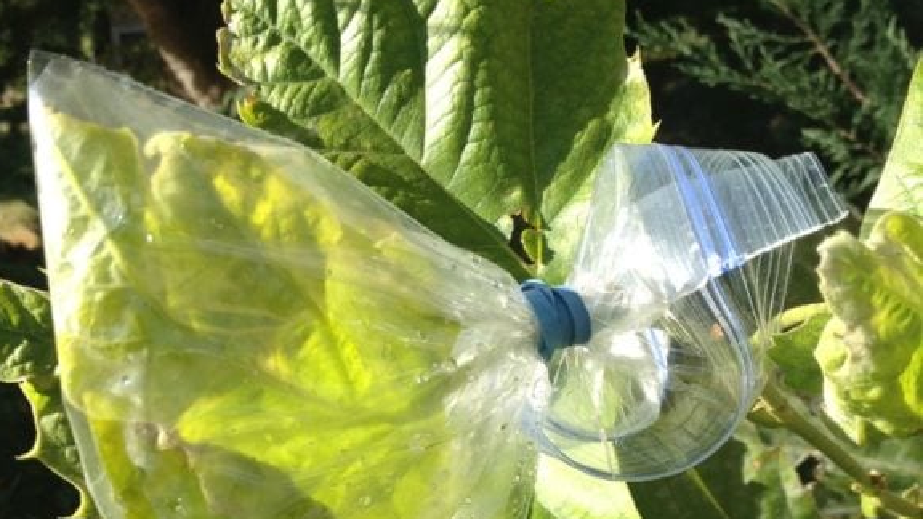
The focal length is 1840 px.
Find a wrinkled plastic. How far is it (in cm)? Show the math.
Pixel: (678, 301)
Endpoints: (598, 474), (745, 154)
Apparent size = √((745 − 598)² + (474 − 154)²) = 352 px
Real size ≈ 9.2 cm
Distance = focal length × real size ÷ apparent size = 1840 × 9.2 ÷ 352 = 48.1 cm
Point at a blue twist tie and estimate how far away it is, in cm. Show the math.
Pixel: (556, 316)
Endpoints: (537, 281), (572, 343)
Apparent size = √((572 − 537)² + (343 − 281)²) = 71 px
Real size ≈ 1.8 cm
Distance = focal length × real size ÷ apparent size = 1840 × 1.8 ÷ 71 = 46.6 cm
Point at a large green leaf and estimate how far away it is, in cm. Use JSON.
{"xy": [446, 66], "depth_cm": 53.7}
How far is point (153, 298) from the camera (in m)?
0.382
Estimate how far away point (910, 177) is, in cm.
52.8
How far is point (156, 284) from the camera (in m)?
0.383
